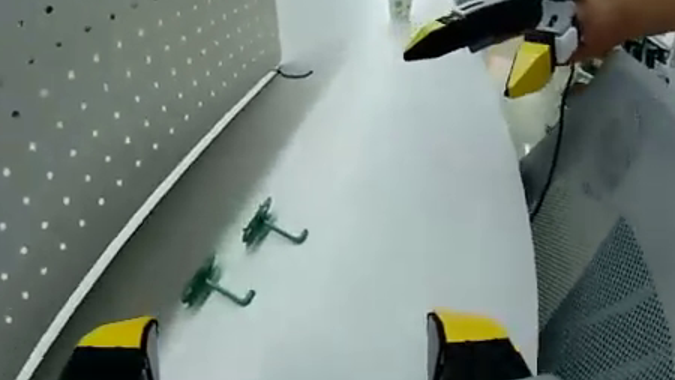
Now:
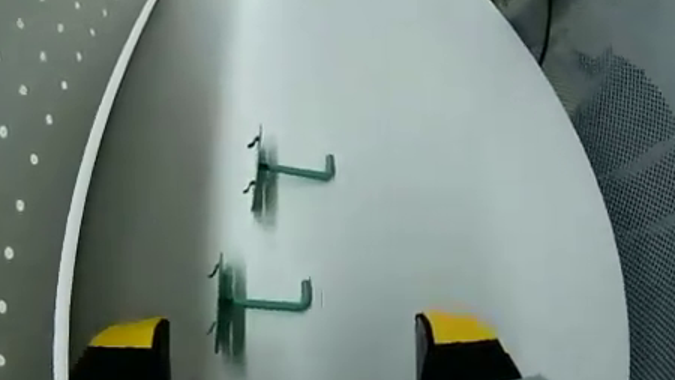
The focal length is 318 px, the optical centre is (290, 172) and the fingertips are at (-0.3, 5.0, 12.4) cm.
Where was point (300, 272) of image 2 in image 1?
[253, 285]
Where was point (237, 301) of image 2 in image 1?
[210, 284]
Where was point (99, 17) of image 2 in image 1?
[181, 102]
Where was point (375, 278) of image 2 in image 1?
[295, 308]
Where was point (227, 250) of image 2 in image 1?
[220, 256]
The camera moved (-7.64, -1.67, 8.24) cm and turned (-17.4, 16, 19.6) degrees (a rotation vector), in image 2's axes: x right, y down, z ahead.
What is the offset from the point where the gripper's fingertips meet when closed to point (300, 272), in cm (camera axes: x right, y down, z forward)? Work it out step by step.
Same point in image 1: (253, 285)
Lens distortion: small
Corrected for the turn = (253, 285) rotated by (17.4, -16, -19.6) degrees = (189, 209)
Shift in x = 189 - 300 = -111 px
Pixels from centre = 189 - 290 = -101 px
Depth = (focal length * move right - pixels from centre * move ahead) / shift = (318 * (-7.64) - (-101) * 8.24) / (-111) = (-2429.52 - (-832.24)) / (-111) = -1597.28 / (-111) = 14.4 cm
Right of the camera ~ 0.5 cm
Down from the camera ~ 4.7 cm
Offset = (right, down, depth) - fingertips = (0.5, 4.7, 14.4) - (-0.3, 5.0, 12.4) = (0.8, -0.3, 2.0) cm
If I closed now, would that point be between the fingertips? no
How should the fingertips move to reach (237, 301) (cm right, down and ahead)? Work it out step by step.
Same point in image 1: (210, 284)
Lens distortion: small
Corrected for the turn = (210, 284) rotated by (17.4, -16, -19.6) degrees = (146, 226)
Shift in x = 146 - 237 = -91 px
Pixels from centre = 146 - 290 = -144 px
Depth = (focal length * move right - pixels from centre * move ahead) / shift = (318 * (-7.64) - (-144) * 8.24) / (-91) = (-2429.52 - (-1186.56)) / (-91) = -1242.96 / (-91) = 13.7 cm
Right of the camera ~ -2.4 cm
Down from the camera ~ 5.9 cm
Offset = (right, down, depth) - fingertips = (-2.4, 5.9, 13.7) - (-0.3, 5.0, 12.4) = (-2.1, 0.9, 1.3) cm
If I closed now, would that point be between the fingertips? maybe
